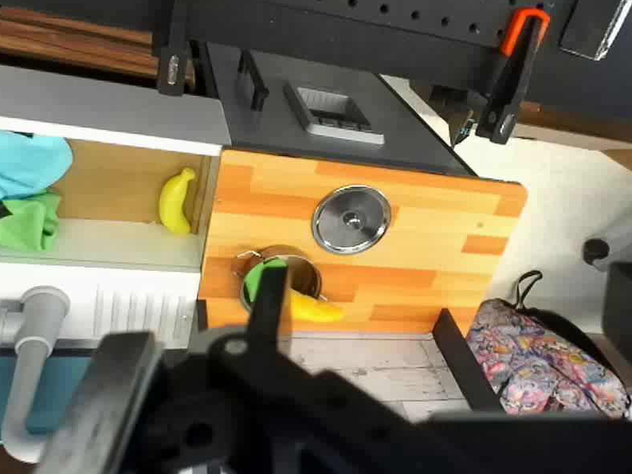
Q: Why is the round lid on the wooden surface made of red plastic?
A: It isn't; the lid is silver and looks metallic.
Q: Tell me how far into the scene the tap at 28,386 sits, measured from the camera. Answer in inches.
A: 22.3 inches.
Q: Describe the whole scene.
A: The camera looks down on what seems to be a toy kitchen, with a wooden countertop holding a metal pot and a round silver lid. To the left are a compartment with cloths and a yellow banana-shaped item, and a grey faucet, while a patterned bag sits on the right. Dark gripper parts block some of the view at the bottom.
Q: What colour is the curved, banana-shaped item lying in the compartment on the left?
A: It is yellow.
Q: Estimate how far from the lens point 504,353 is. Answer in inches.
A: 58.6 inches.
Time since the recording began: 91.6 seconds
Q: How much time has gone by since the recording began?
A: 91.6 seconds
